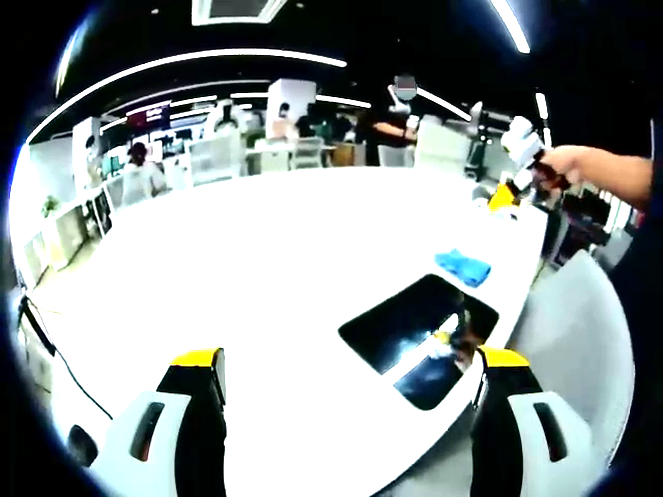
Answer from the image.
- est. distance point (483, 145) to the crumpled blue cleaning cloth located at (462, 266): 209.9 centimeters
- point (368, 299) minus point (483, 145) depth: -138.3 centimeters
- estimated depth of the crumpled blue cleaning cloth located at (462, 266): 40.0 centimeters
